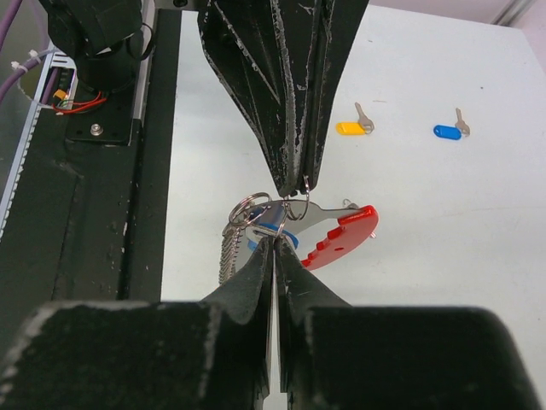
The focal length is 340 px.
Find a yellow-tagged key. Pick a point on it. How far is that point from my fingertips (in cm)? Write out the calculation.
Where the fingertips would meet: pixel (274, 245), depth ~ 14.9 cm
Yellow-tagged key: pixel (345, 128), depth ~ 48.9 cm
Forward = object depth - fingertip depth = 48.9 - 14.9 = 34.0 cm
Right of the fingertips ~ 10.2 cm
Down from the fingertips ~ -13.2 cm
Straight-line distance = sqrt(forward**2 + right**2 + down**2) = sqrt(34.0**2 + 10.2**2 + (-13.2)**2) = 37.9 cm
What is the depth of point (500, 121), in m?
0.564
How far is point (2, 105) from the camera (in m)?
0.401
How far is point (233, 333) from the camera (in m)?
0.043
